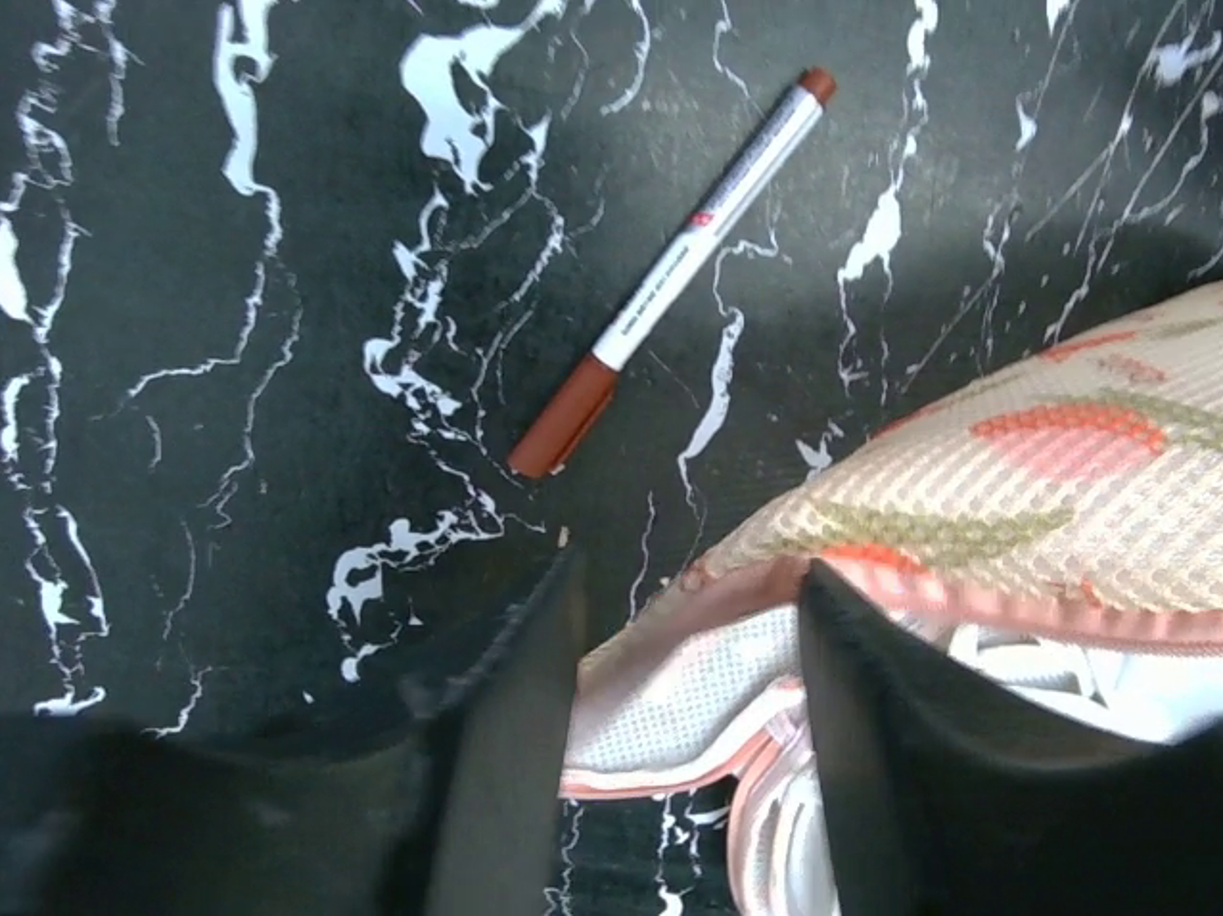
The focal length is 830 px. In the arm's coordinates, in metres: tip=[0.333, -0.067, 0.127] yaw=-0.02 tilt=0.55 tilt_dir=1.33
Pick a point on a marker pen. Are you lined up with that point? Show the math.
Marker pen: pixel (553, 437)
Where the gripper would land: (646, 405)
Offset right in the image: about -0.028 m
Offset up in the image: about -0.007 m
Image right, in the arm's axes = (cos(yaw), sin(yaw)) = (cos(-0.02), sin(-0.02)) = (1.000, -0.020)
Image up, in the arm's axes = (-sin(yaw), cos(yaw)) = (0.020, 1.000)
Move = offset right * image right + offset up * image up = -0.028 * (1.000, -0.020) + (-0.007) * (0.020, 1.000) = (-0.028, -0.006) m
Goal = tip + move = (0.333, -0.067) + (-0.028, -0.006) = (0.305, -0.073) m
Length of the move = sqrt((-0.028)^2 + (-0.006)^2) = 0.029 m
Lined up (within 0.02 m)? 0.029 >= 0.02, so no
